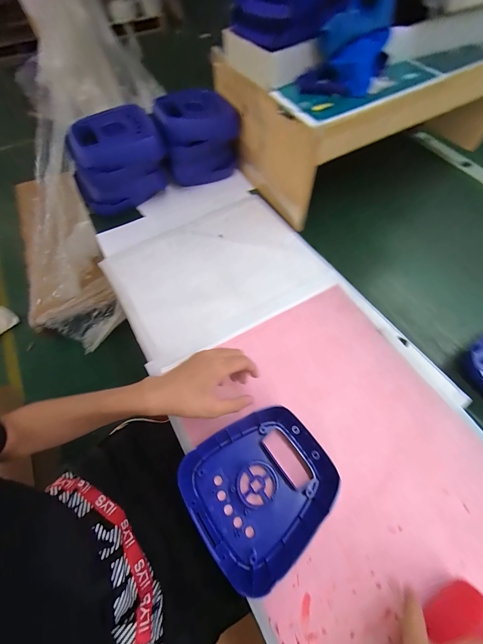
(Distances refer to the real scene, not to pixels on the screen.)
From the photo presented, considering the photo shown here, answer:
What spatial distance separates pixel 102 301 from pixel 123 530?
3.431 ft

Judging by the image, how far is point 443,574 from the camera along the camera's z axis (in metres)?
0.324

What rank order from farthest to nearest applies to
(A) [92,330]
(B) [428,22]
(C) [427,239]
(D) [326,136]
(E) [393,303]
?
(A) [92,330] > (E) [393,303] > (C) [427,239] > (B) [428,22] > (D) [326,136]

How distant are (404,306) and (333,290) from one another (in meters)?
0.731

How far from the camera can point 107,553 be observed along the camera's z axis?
375mm

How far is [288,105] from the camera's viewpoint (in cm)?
46.8

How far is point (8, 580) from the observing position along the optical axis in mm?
323

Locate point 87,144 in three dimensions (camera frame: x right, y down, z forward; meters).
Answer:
(-0.308, -0.355, 0.535)

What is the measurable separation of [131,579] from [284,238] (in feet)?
2.085

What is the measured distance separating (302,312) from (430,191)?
2.270ft

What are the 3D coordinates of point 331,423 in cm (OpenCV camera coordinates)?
(14.8, 16.6, 43.9)

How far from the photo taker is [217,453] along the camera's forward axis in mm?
381

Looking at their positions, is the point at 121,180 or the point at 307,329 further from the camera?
the point at 121,180

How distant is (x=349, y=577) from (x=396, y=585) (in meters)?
0.056

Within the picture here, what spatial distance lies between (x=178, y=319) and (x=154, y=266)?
12.0 centimetres

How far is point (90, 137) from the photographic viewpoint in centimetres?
53.8

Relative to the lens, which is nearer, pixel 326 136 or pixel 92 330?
pixel 326 136

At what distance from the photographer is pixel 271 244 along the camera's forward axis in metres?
0.570

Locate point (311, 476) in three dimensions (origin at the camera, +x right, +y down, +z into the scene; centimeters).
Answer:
(9.4, 20.7, 35.7)

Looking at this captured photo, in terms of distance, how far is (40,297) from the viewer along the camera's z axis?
1255 millimetres

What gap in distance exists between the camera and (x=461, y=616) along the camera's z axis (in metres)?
0.277

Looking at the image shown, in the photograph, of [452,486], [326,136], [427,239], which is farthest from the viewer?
[427,239]

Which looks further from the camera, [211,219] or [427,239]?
[427,239]
